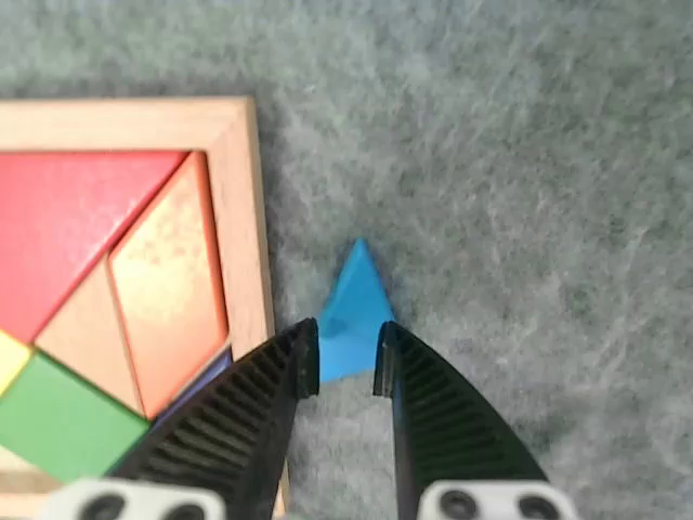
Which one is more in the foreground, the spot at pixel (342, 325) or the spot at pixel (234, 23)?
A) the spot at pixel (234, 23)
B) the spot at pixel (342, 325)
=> A
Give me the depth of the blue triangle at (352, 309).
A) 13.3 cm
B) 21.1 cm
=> A
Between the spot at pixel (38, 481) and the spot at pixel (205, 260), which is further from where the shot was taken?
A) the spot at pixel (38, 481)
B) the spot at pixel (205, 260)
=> A
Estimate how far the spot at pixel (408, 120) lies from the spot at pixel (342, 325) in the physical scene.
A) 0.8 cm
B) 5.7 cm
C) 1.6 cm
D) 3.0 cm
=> B
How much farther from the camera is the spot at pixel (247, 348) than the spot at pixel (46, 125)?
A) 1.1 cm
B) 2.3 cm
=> B
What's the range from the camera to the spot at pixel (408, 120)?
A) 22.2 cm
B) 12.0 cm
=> B
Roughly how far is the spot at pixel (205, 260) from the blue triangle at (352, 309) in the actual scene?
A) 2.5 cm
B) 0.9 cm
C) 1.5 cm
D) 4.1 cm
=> D
